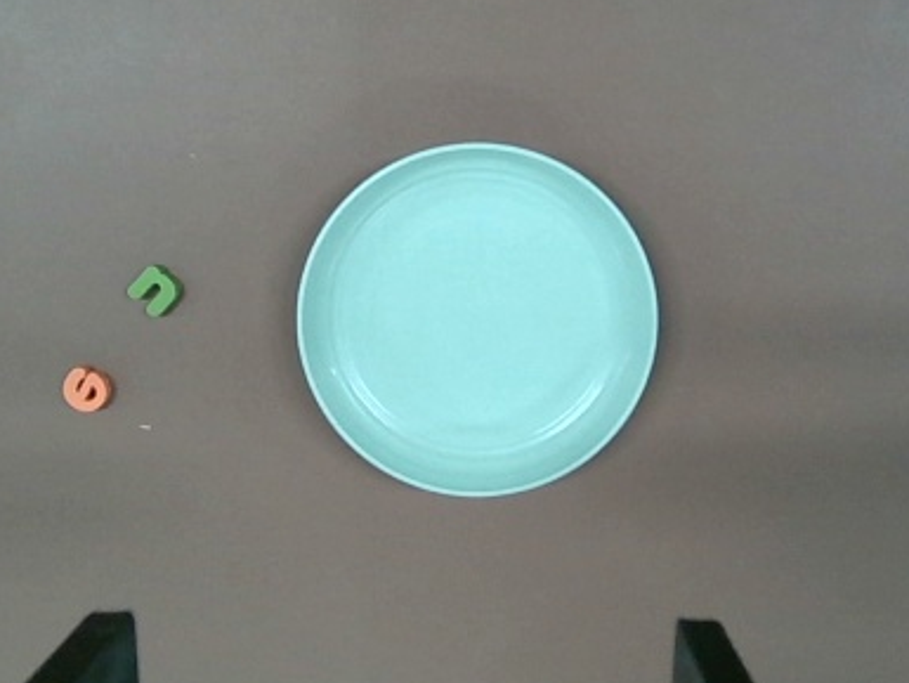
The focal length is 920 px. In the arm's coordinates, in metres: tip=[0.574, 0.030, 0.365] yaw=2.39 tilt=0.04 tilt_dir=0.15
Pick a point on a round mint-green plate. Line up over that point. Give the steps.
Round mint-green plate: at (475, 289)
Spot straight below the gripper: (465, 315)
Offset right in the image ≈ 0.006 m
Offset up in the image ≈ 0.015 m
Image right, in the arm's axes = (cos(yaw), sin(yaw)) = (cos(2.39), sin(2.39)) = (-0.731, 0.683)
Image up, in the arm's axes = (-sin(yaw), cos(yaw)) = (-0.683, -0.731)
Move = offset right · image right + offset up · image up = 0.006 · (-0.731, 0.683) + 0.015 · (-0.683, -0.731) = (-0.015, -0.007) m
New position = tip + move = (0.574, 0.030) + (-0.015, -0.007) = (0.559, 0.023) m
Distance to move = √((-0.015)² + (-0.007)²) = 0.017 m
Already lined up (within 0.02 m)? 0.017 < 0.02, so yes
